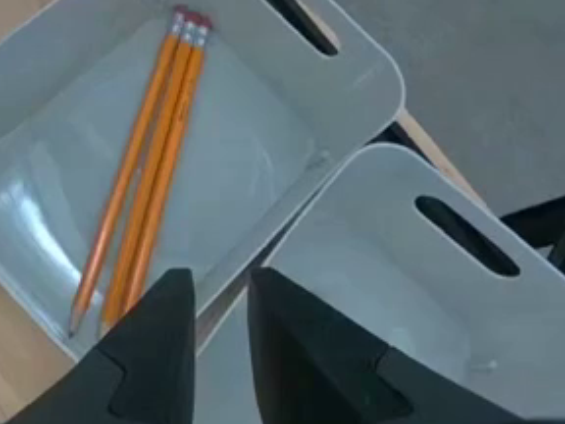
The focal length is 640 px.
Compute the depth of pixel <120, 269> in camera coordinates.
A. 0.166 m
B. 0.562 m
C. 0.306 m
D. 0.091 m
C
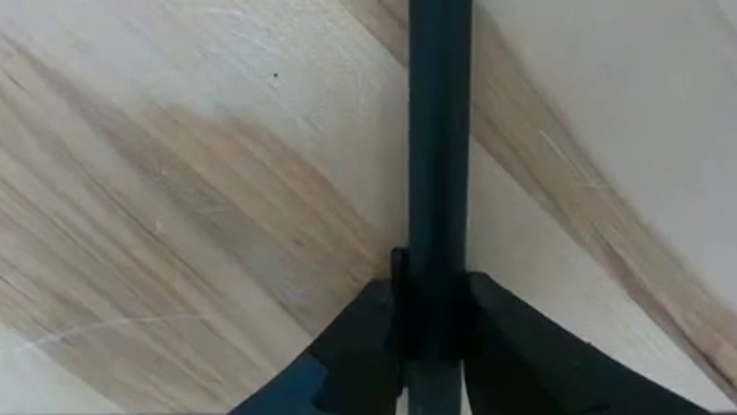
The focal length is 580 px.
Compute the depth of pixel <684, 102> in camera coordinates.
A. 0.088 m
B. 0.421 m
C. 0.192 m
A
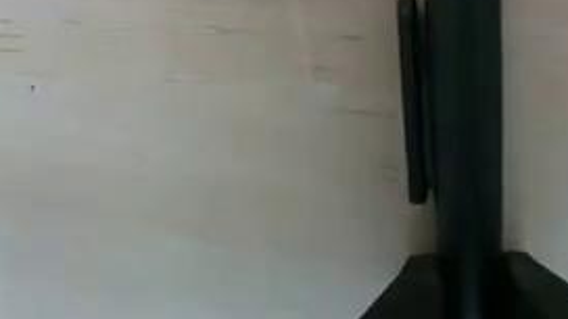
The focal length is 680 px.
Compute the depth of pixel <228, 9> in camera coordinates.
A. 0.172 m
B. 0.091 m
B
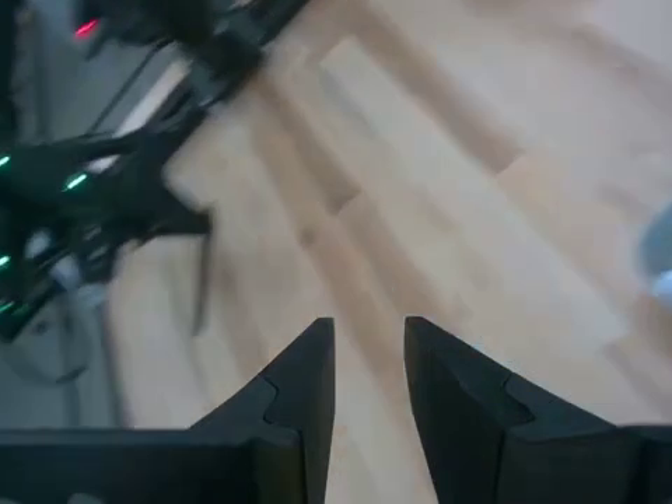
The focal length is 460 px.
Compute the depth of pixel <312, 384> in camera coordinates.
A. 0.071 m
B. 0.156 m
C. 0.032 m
A
